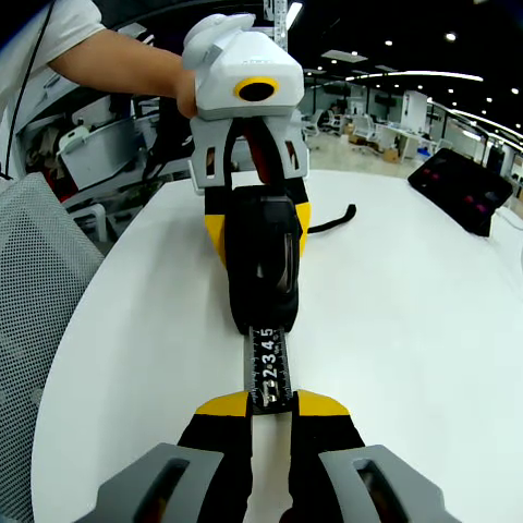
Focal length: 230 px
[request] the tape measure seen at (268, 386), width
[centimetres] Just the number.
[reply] 2.4
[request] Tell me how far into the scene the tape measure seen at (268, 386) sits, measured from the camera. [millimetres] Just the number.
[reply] 117
